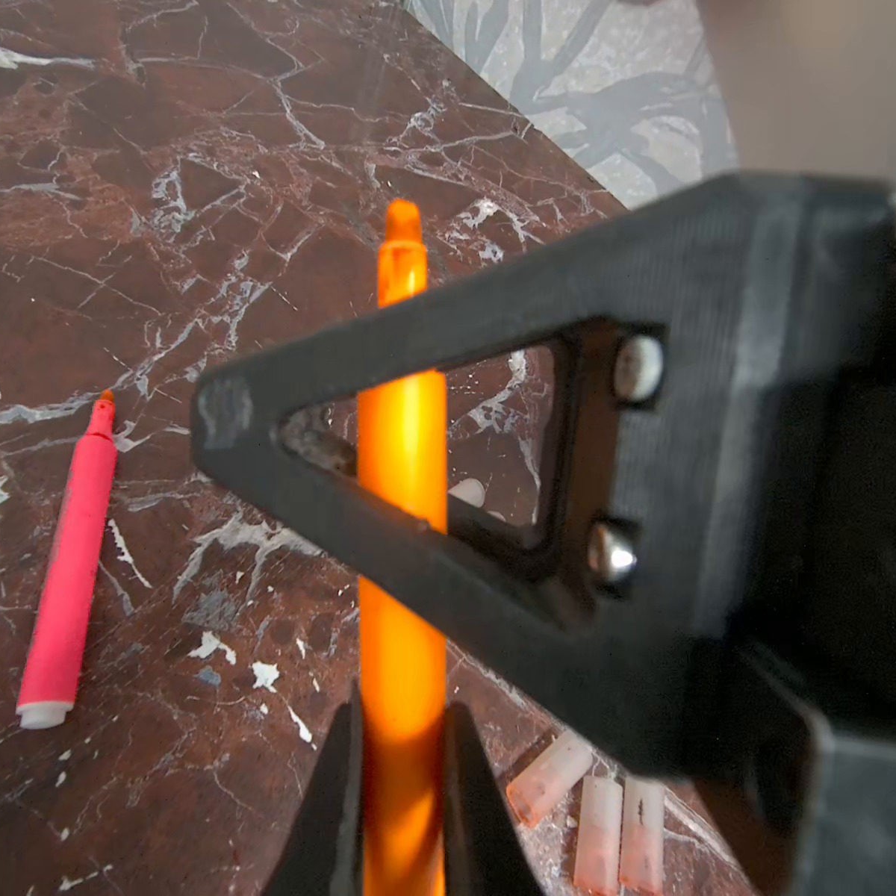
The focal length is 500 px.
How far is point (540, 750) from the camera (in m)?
0.215
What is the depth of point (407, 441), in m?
0.089
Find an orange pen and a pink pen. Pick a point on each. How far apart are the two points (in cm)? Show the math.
Orange pen: pixel (417, 458), depth ≈ 8.9 cm
Pink pen: pixel (63, 617), depth ≈ 17.2 cm
Gap across the image ≈ 13.1 cm
Depth gap = 17.2 - 8.9 = 8.3 cm
Total distance = sqrt(gap across the image^2 + depth gap^2) = sqrt(13.1^2 + 8.3^2) = 15.5 cm
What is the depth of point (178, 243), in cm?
29.0
